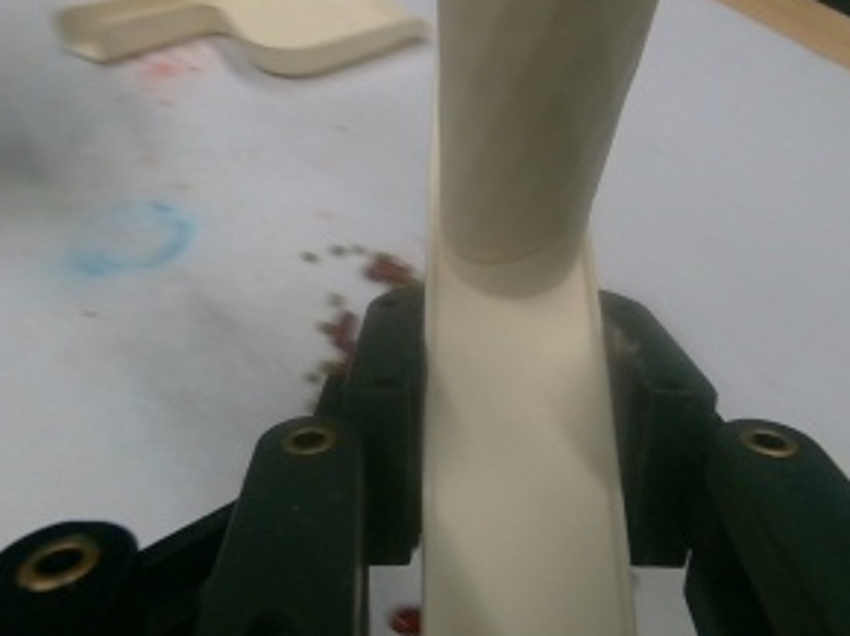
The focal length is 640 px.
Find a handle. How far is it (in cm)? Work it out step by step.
Location: (115, 27)
Opposite edges: (66, 39), (216, 8)
Apparent size = sqrt((216 - 66)^2 + (39 - 8)^2) = 153 px
Actual size: about 8.5 cm
Depth = focal length * actual size / apparent size = 640 * 8.5 / 153 = 35.6 cm
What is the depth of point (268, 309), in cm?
25.9
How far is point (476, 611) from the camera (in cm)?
7.5
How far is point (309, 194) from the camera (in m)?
0.30
